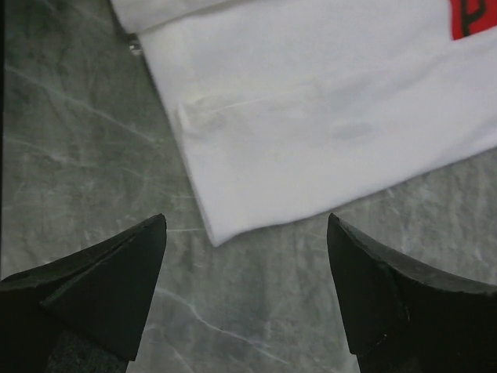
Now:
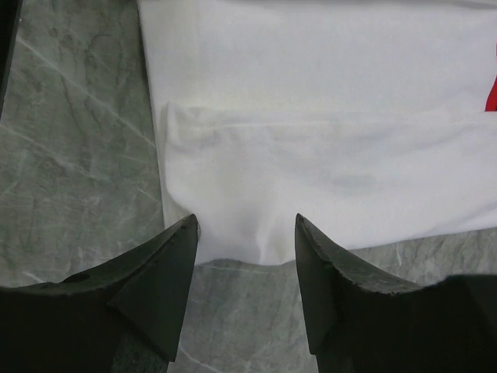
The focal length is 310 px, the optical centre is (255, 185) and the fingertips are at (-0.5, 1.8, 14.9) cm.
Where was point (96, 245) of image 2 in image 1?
[99, 226]
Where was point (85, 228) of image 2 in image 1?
[86, 212]
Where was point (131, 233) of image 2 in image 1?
[126, 209]
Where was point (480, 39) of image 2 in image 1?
out of view
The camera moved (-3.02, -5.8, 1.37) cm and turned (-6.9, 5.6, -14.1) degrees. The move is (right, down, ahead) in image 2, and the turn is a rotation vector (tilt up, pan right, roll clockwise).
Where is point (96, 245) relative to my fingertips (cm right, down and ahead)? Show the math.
Match in image 1: (99, 226)
Lens distortion: small
Corrected for the turn = (99, 226) rotated by (6.9, -5.6, 14.1) degrees = (58, 145)
Parallax in y = 145 - 245 = -100 px
Pixels from centre = 145 - 185 = -40 px
Depth = (focal length * move down - pixels from centre * move ahead) / parallax = (310 * (-5.8) - (-40) * 1.37) / (-100) = (-1798 - (-54.8)) / (-100) = -1743.2 / (-100) = 17.4 cm
Right of the camera = (x - centre x) * depth / focal length = (96 - 255) * 17.4 / 310 = -8.9 cm
Down from the camera = (y - centre y) * depth / focal length = (245 - 185) * 17.4 / 310 = 3.4 cm
From the fingertips = (right, down, depth) - fingertips = (-8.9, 3.4, 17.4) - (-0.5, 1.8, 14.9) = (-8.4, 1.6, 2.5) cm
Would closing now pinch that exact spot? no
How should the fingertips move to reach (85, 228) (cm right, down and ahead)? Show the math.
Match in image 1: (86, 212)
Lens distortion: small
Corrected for the turn = (86, 212) rotated by (6.9, -5.6, 14.1) degrees = (47, 127)
Parallax in y = 127 - 228 = -101 px
Pixels from centre = 127 - 185 = -58 px
Depth = (focal length * move down - pixels from centre * move ahead) / parallax = (310 * (-5.8) - (-58) * 1.37) / (-101) = (-1798 - (-79.46)) / (-101) = -1718.54 / (-101) = 17.0 cm
Right of the camera = (x - centre x) * depth / focal length = (85 - 255) * 17.0 / 310 = -9.3 cm
Down from the camera = (y - centre y) * depth / focal length = (228 - 185) * 17.0 / 310 = 2.4 cm
From the fingertips = (right, down, depth) - fingertips = (-9.3, 2.4, 17.0) - (-0.5, 1.8, 14.9) = (-8.8, 0.6, 2.1) cm
Would closing now pinch that exact spot? no
